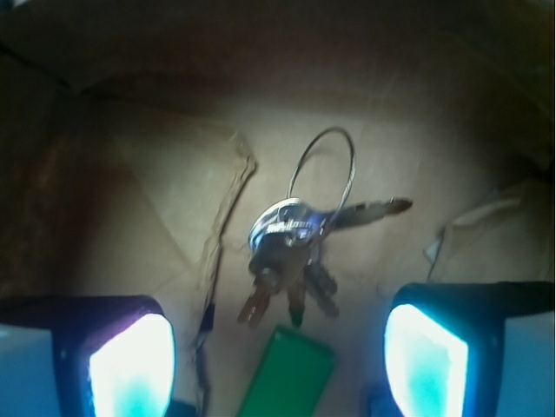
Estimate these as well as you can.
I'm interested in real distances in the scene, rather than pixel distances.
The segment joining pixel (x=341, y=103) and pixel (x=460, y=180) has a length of 6.7cm.
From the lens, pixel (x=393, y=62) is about 11.4cm away.
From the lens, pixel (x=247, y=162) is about 13.8cm away.
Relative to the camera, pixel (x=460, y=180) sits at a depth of 13.0cm.
